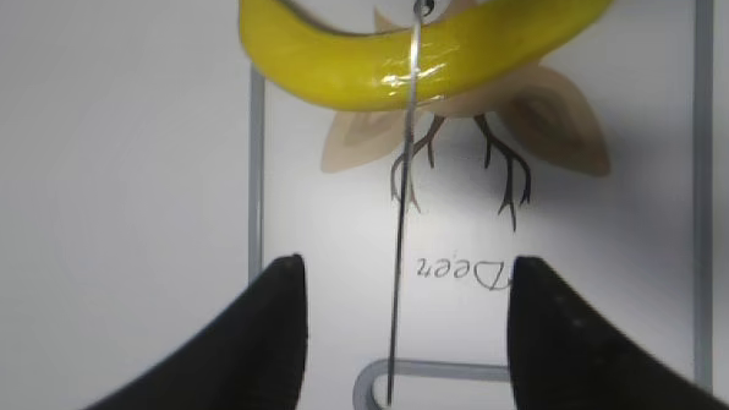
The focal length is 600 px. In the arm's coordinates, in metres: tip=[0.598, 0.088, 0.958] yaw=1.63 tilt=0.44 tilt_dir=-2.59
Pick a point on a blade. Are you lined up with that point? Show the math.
Blade: at (409, 136)
Where the gripper would land: (478, 217)
Gap right in the image ≈ -0.035 m
Gap up in the image ≈ 0.040 m
Image right, in the arm's axes = (cos(yaw), sin(yaw)) = (cos(1.63), sin(1.63)) = (-0.059, 0.998)
Image up, in the arm's axes = (-sin(yaw), cos(yaw)) = (-0.998, -0.059)
Move = gap right * image right + gap up * image up = -0.035 * (-0.059, 0.998) + 0.040 * (-0.998, -0.059) = (-0.038, -0.037) m
New position = tip + move = (0.598, 0.088) + (-0.038, -0.037) = (0.560, 0.051) m
Distance to move = sqrt((-0.038)^2 + (-0.037)^2) = 0.053 m
Lined up (within 0.02 m)? 0.053 >= 0.02, so no
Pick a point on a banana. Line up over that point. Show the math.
Banana: at (330, 69)
Where the gripper would land: (478, 217)
Gap right in the image ≈ -0.063 m
Gap up in the image ≈ 0.069 m
Image right, in the arm's axes = (cos(yaw), sin(yaw)) = (cos(1.63), sin(1.63)) = (-0.059, 0.998)
Image up, in the arm's axes = (-sin(yaw), cos(yaw)) = (-0.998, -0.059)
Move = gap right * image right + gap up * image up = -0.063 * (-0.059, 0.998) + 0.069 * (-0.998, -0.059) = (-0.065, -0.067) m
New position = tip + move = (0.598, 0.088) + (-0.065, -0.067) = (0.533, 0.021) m
Distance to move = sqrt((-0.065)^2 + (-0.067)^2) = 0.093 m
Lined up before the move (within 0.02 m)? 0.093 >= 0.02, so no
